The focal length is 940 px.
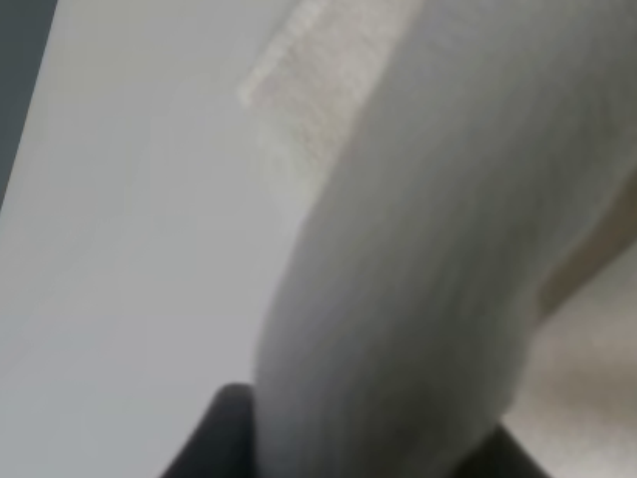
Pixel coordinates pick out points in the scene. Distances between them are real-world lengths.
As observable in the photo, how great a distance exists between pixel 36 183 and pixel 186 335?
0.247 feet

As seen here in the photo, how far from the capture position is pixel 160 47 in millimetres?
262

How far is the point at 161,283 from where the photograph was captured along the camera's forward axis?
0.273 meters

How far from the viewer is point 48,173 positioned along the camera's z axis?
29.5 centimetres

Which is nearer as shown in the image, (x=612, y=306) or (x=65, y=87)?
(x=612, y=306)

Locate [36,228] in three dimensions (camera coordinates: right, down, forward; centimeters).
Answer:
(-9.1, -0.3, 30.2)

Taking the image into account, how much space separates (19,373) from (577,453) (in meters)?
0.190

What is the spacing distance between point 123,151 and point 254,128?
52 mm

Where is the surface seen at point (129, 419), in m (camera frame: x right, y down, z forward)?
(-0.057, 0.054, 0.288)

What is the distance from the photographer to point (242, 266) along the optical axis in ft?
0.830

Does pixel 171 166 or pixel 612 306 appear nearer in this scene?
pixel 612 306

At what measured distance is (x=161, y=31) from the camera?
26.1cm

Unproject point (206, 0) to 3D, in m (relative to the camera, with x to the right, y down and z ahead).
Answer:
(-0.030, -0.064, 0.249)

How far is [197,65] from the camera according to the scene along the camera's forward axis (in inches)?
10.02

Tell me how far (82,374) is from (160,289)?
0.046 meters

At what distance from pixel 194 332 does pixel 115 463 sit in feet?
0.186

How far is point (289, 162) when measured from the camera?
0.778ft

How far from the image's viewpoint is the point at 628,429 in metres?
0.198

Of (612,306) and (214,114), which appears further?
(214,114)

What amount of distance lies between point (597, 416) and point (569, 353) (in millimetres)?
14

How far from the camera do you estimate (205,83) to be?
0.832 ft
